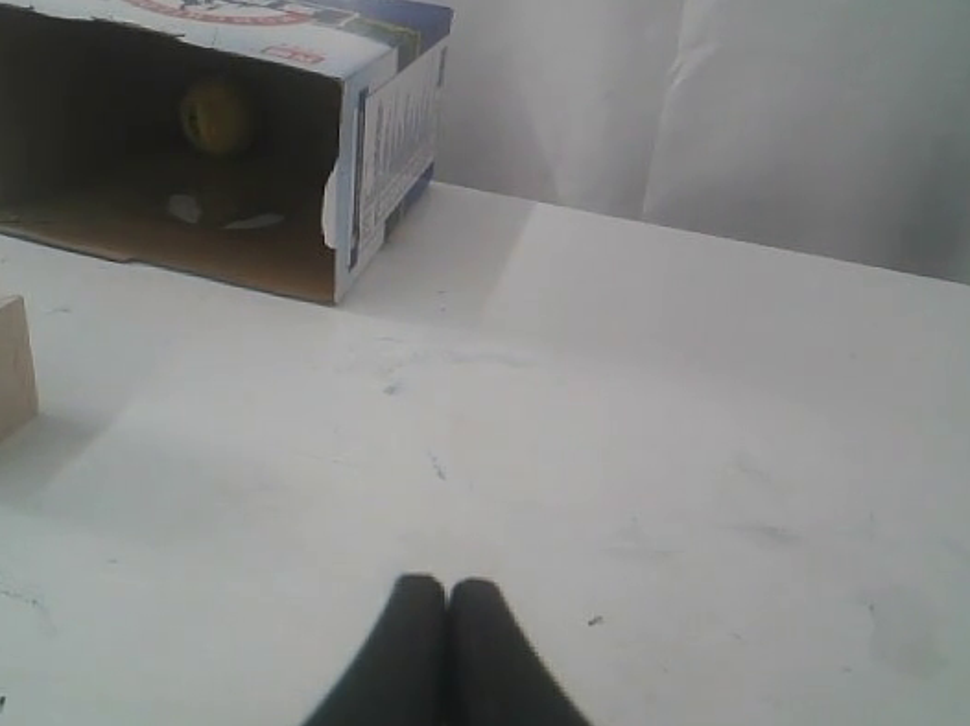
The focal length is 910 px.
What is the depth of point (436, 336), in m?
0.524
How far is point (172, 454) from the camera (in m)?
0.410
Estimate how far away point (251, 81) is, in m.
0.700
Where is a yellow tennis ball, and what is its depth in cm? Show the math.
Position in the image: (212, 115)
Edges: (183, 123), (250, 112)
Apparent size = √((250 − 183)² + (123 − 112)²) = 68 px
Actual size ≈ 5.0 cm
Depth = focal length × actual size / apparent size = 910 × 5.0 / 68 = 66.9 cm
